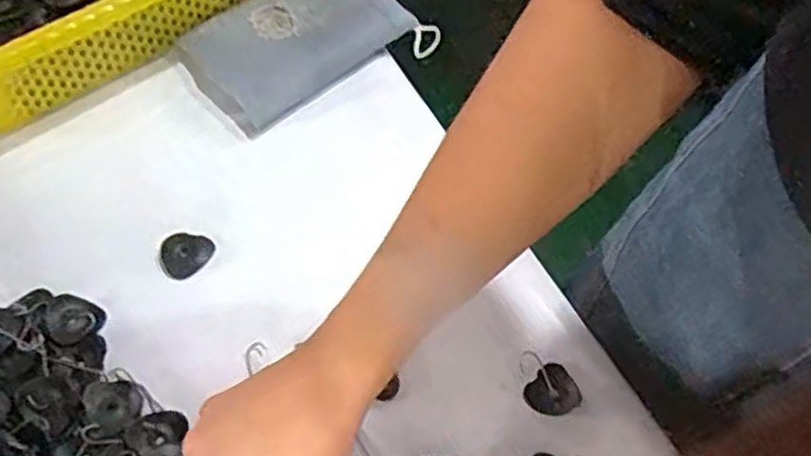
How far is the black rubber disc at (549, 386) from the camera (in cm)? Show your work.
Edge pixels: (537, 371), (572, 410)
Physical size: about 3.4 cm
Size in the image = sqrt((572 - 537)^2 + (410 - 371)^2) = 52 px
Focal length: about 750 px
Distance from the camera = focal length * physical size / size in the image = 750 * 3.4 / 52 = 49.0 cm
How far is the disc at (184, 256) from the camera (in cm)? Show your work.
Edge pixels: (159, 251), (215, 251)
Physical size: about 4.0 cm
Size in the image = 215 - 159 = 56 px
Distance from the camera = focal length * physical size / size in the image = 750 * 4.0 / 56 = 53.6 cm
